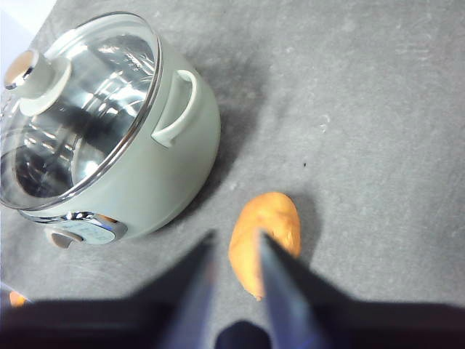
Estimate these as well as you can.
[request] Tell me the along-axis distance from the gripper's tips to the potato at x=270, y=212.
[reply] approximately 14.5 centimeters
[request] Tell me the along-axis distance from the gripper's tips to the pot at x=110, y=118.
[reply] approximately 31.6 centimeters
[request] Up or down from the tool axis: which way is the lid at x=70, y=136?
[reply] down
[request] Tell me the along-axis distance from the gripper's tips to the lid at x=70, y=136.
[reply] approximately 32.0 centimeters
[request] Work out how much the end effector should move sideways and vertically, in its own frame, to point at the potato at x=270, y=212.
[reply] 2.9 centimeters to the right and 6.6 centimeters down
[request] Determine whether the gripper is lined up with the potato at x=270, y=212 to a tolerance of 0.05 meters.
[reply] no
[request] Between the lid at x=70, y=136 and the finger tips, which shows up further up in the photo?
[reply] the lid at x=70, y=136
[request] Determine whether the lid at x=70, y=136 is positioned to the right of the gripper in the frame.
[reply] no
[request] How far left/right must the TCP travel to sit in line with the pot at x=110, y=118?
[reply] 16.8 centimeters to the left
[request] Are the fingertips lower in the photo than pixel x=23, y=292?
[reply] no
